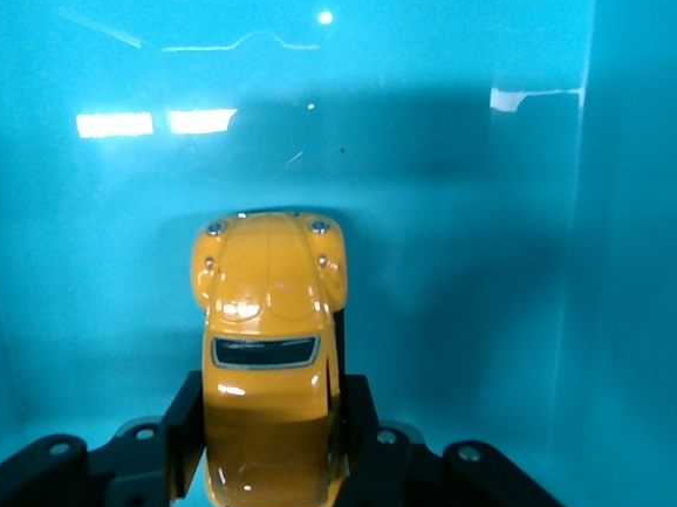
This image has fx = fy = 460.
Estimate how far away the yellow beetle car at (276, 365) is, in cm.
13.5
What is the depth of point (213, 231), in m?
0.149
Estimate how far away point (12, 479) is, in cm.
9.6
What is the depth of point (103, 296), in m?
0.176
